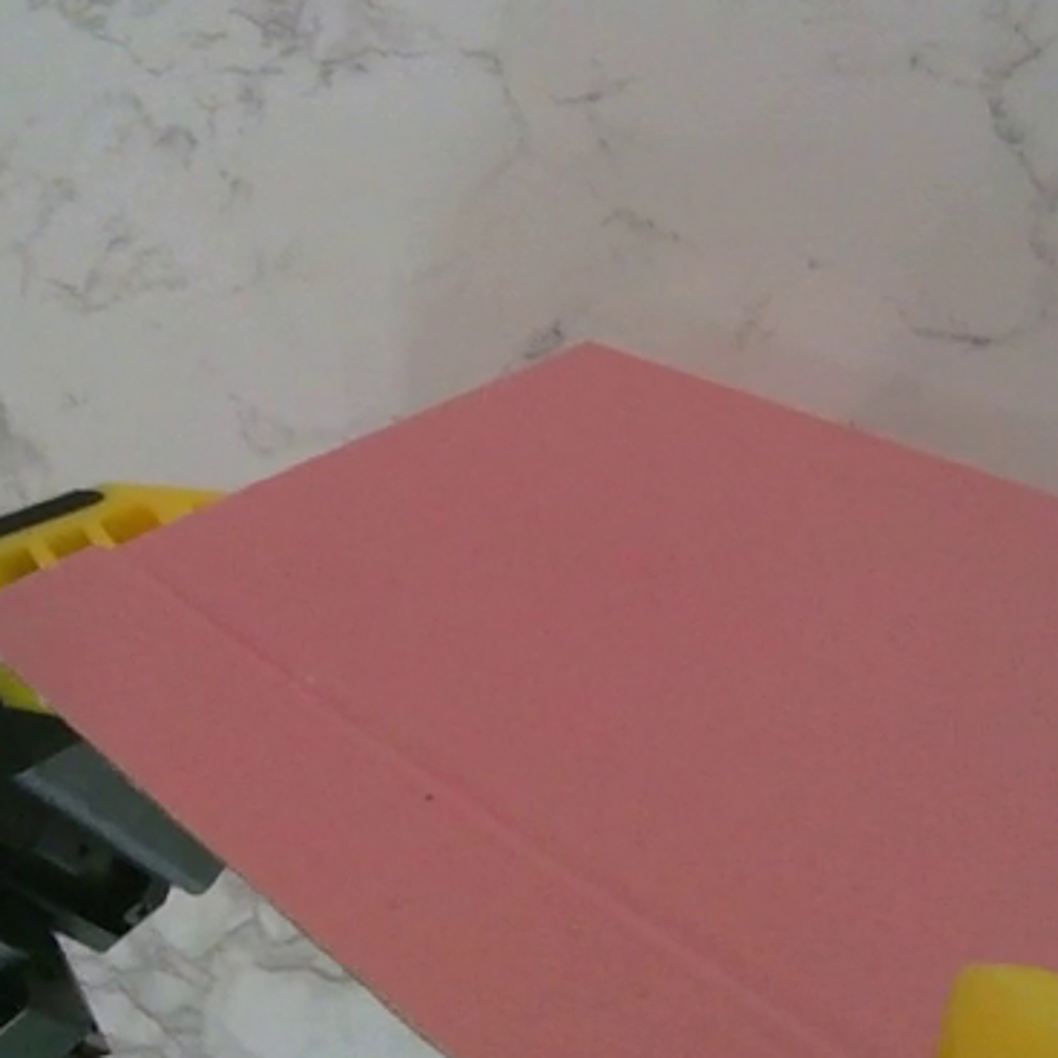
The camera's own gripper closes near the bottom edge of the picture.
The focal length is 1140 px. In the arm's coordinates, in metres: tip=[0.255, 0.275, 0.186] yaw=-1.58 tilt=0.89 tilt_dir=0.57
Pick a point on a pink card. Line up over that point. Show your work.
Pink card: at (654, 714)
Going straight down, the gripper lands at: (587, 997)
Error right in the picture ≈ -0.005 m (as if seen from straight overhead; perspective puts the point's pixel right of the landing spot)
Error up in the picture ≈ 0.034 m
Picture right, in the arm's axes = (cos(yaw), sin(yaw)) = (cos(-1.58), sin(-1.58)) = (-0.009, -1.000)
Picture up, in the arm's axes = (-sin(yaw), cos(yaw)) = (1.000, -0.009)
Move = error right × picture right + error up × picture up = -0.005 × (-0.009, -1.000) + 0.034 × (1.000, -0.009) = (0.034, 0.005) m
Goal = tip + move = (0.255, 0.275) + (0.034, 0.005) = (0.289, 0.280) m
Length of the move = √(0.034² + 0.005²) = 0.034 m
Already lined up (within 0.02 m)? 0.034 ≥ 0.02, so no
